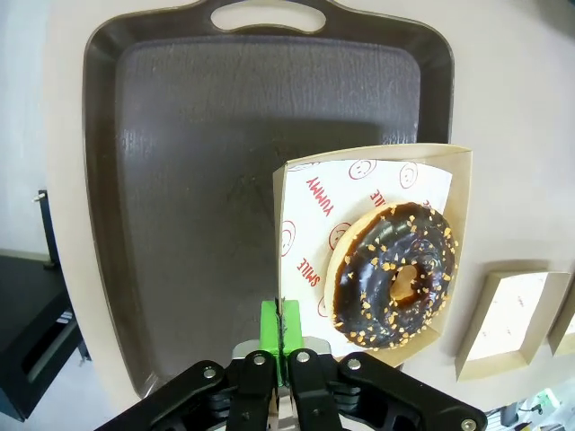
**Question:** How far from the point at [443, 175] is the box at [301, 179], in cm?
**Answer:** ~9.1 centimeters.

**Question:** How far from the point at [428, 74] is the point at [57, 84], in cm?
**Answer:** ~32.4 centimeters.

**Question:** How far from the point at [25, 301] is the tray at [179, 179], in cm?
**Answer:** ~105.9 centimeters.

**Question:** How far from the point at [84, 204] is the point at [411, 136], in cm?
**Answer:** ~29.6 centimeters.

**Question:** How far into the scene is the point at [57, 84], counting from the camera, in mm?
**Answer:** ~226 millimeters.

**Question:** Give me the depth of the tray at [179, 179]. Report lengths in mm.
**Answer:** ~257 millimeters.

